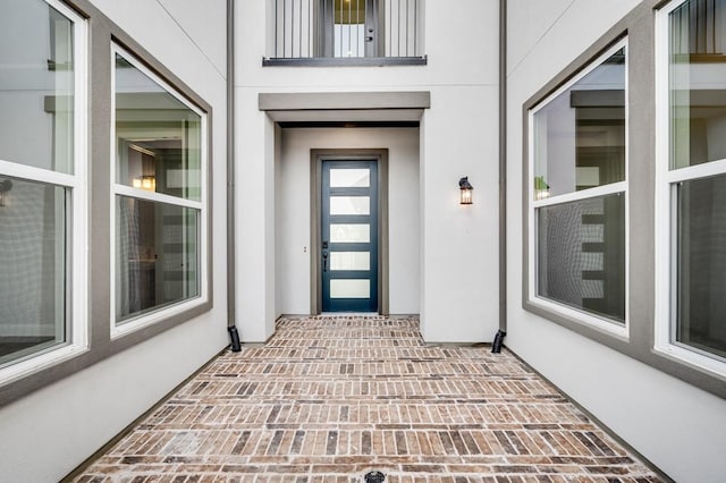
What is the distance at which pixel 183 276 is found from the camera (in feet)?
10.7

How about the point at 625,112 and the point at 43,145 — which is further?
the point at 625,112

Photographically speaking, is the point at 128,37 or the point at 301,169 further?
the point at 301,169

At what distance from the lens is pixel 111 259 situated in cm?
226

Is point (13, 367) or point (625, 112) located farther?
point (625, 112)

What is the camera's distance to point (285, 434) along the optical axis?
2.35m

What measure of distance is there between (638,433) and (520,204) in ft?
7.19

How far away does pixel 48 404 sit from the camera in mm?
1796

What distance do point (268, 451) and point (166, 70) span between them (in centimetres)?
288

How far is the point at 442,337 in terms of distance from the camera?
4125mm

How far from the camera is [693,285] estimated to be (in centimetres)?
184

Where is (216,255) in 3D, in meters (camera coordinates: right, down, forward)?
(-1.55, 0.15, 3.79)

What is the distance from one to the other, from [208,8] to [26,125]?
8.37 feet

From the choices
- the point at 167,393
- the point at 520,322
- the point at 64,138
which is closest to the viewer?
the point at 64,138

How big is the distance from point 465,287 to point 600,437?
6.47 feet

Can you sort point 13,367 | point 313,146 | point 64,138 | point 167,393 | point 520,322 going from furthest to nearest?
point 313,146, point 520,322, point 167,393, point 64,138, point 13,367

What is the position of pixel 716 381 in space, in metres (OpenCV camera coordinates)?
(1.59, 0.63, 1.62)

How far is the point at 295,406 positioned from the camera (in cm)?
273

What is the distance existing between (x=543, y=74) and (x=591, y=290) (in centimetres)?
194

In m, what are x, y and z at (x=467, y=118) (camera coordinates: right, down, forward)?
(1.20, -1.40, 4.09)

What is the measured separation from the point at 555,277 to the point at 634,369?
3.56 ft

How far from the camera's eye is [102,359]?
216 cm

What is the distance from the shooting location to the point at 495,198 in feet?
13.4
